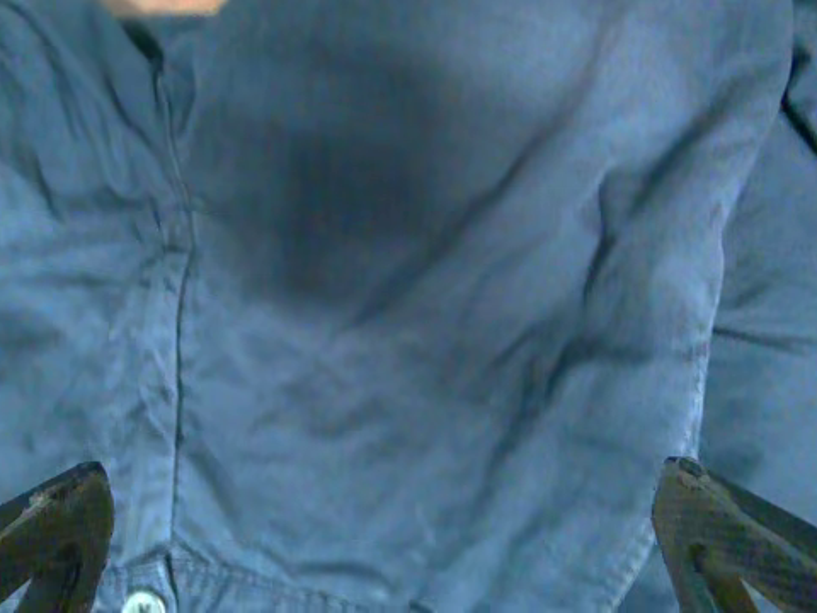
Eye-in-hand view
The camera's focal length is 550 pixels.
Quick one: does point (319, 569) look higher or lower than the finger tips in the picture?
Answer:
lower
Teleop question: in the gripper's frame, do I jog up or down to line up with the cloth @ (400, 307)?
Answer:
down
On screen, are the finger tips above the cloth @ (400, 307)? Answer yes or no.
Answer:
no
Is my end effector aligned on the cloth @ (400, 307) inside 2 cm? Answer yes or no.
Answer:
no
